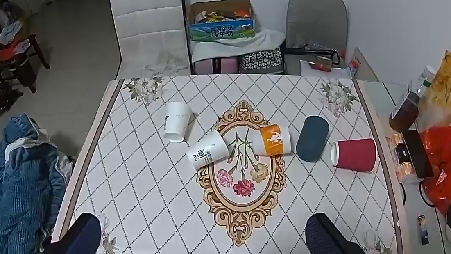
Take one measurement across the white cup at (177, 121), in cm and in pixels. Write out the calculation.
Real size ≈ 10.5 cm
Edge pixels: (176, 142), (179, 102)
Apparent size = √((179 - 176)² + (142 - 102)²) = 40 px
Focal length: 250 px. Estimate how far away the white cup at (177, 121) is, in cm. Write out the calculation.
Depth = focal length × real size / apparent size = 250 × 10.5 / 40 = 65.6 cm
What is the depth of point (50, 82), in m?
2.035
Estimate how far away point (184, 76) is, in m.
0.811
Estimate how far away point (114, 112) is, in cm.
73.7
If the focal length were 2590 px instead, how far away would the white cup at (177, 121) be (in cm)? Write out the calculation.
Depth = focal length × real size / apparent size = 2590 × 10.5 / 40 = 679.9 cm
